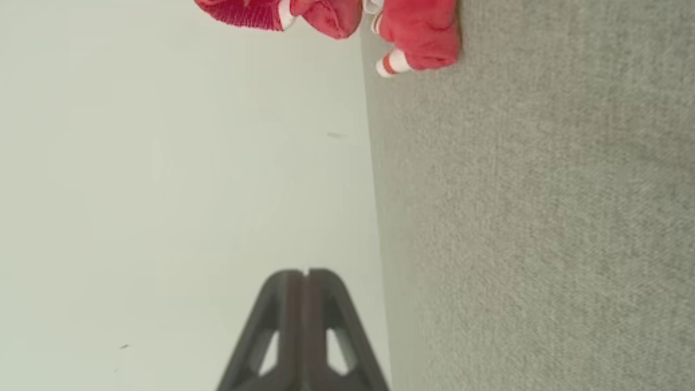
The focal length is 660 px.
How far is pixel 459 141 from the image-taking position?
231 mm

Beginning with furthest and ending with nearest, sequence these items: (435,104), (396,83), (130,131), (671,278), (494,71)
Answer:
(130,131)
(396,83)
(435,104)
(494,71)
(671,278)

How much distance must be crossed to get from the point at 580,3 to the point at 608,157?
36 millimetres

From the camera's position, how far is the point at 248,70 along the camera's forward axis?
21.35 inches

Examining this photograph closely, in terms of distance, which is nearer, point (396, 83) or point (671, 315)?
point (671, 315)

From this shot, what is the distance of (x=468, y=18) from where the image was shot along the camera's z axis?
20.7 centimetres

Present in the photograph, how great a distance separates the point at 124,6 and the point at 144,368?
1.144 ft

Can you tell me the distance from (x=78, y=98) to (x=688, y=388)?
497 millimetres

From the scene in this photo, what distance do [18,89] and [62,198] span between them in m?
0.098

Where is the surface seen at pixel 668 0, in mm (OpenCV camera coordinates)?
(60, -36, 125)

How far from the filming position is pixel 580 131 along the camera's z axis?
0.520ft

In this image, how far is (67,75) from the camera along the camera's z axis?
515mm

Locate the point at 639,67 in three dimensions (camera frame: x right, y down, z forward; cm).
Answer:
(5.9, -2.6, 13.5)

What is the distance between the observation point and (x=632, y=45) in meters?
0.136

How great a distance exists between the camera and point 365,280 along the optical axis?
0.649 metres

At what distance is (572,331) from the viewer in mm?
176

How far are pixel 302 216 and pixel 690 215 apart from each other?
1.622ft

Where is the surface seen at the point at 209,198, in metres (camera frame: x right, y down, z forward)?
(-0.123, 0.003, 0.583)

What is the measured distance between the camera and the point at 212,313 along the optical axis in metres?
0.633

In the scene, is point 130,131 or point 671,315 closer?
point 671,315

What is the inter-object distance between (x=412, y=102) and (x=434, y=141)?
0.030 metres

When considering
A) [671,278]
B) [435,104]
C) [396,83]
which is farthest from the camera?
[396,83]

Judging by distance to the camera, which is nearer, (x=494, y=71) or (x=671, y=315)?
(x=671, y=315)
